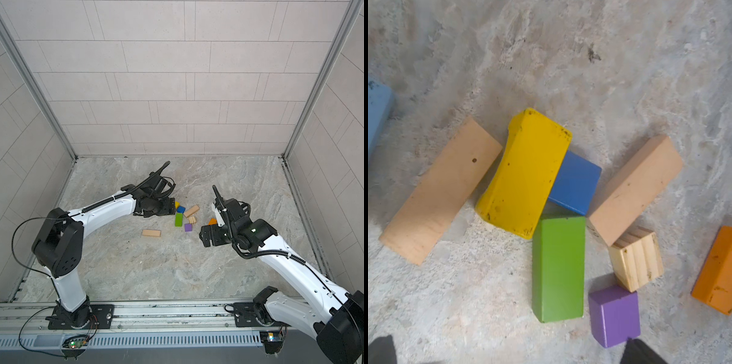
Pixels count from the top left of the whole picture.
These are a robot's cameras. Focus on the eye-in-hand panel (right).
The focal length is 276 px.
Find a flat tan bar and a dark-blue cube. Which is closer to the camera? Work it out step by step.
Flat tan bar: at (440, 191), depth ≈ 14.4 cm
Dark-blue cube: at (575, 183), depth ≈ 16.5 cm
Depths: 14.4 < 16.5
Closer to the camera: flat tan bar
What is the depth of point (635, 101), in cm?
18.8
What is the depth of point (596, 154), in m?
0.184
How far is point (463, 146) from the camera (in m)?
0.145
